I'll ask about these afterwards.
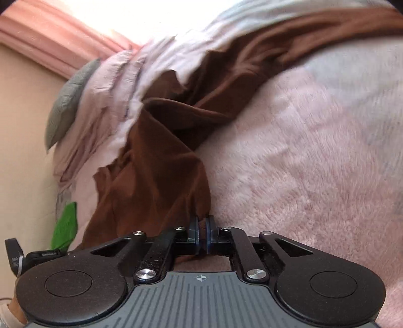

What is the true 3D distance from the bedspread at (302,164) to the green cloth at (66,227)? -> approximately 801 millimetres
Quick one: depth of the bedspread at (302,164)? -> approximately 123 millimetres
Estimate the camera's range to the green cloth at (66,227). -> approximately 587 millimetres
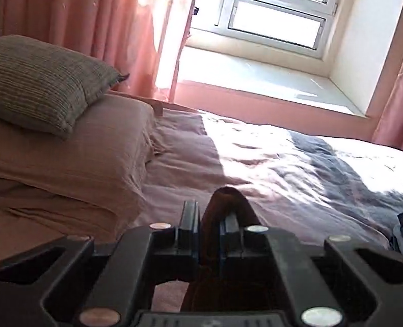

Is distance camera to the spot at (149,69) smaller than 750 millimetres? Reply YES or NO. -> NO
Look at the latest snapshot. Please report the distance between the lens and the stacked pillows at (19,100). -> approximately 705 millimetres
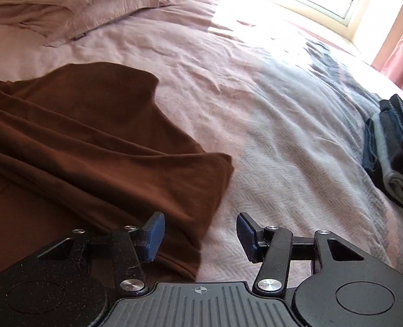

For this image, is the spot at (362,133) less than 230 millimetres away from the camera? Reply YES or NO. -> NO
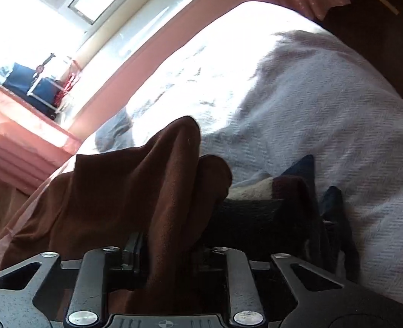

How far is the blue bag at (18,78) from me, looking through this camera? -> approximately 1607 millimetres
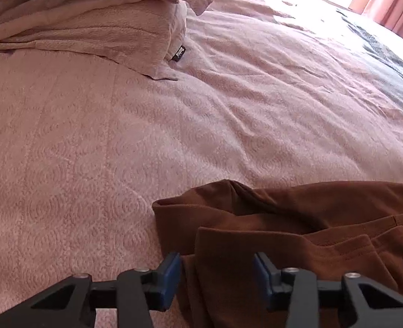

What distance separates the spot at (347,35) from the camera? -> approximately 711 millimetres
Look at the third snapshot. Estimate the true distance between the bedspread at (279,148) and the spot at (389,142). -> approximately 257 millimetres
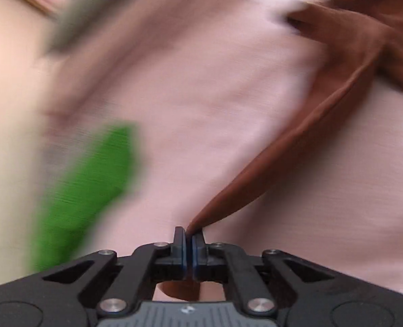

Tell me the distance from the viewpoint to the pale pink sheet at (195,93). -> approximately 367 millimetres
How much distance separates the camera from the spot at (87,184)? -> approximately 390 millimetres
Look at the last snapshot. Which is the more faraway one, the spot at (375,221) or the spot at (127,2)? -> the spot at (127,2)
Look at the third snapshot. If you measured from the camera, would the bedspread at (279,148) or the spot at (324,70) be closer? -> the bedspread at (279,148)
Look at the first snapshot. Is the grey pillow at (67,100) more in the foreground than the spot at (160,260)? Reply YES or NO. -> NO
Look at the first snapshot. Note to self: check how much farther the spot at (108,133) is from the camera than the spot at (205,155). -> approximately 398 millimetres
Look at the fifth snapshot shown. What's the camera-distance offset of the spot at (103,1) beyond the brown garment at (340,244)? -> approximately 102 millimetres
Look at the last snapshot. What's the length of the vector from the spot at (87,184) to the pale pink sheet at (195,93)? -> approximately 230 millimetres
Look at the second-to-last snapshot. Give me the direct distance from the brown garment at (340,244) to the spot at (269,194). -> approximately 73 millimetres
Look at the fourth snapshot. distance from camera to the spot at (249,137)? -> approximately 425 millimetres
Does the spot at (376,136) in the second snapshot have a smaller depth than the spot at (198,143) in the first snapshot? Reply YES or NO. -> NO
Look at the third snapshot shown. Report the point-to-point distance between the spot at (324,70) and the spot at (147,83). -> approximately 593 millimetres
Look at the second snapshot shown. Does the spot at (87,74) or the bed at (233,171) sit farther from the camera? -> the bed at (233,171)
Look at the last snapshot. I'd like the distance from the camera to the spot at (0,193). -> approximately 559 millimetres
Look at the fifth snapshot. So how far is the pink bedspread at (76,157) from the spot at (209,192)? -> approximately 111 millimetres
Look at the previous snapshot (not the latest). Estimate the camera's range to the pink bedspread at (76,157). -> approximately 214 millimetres
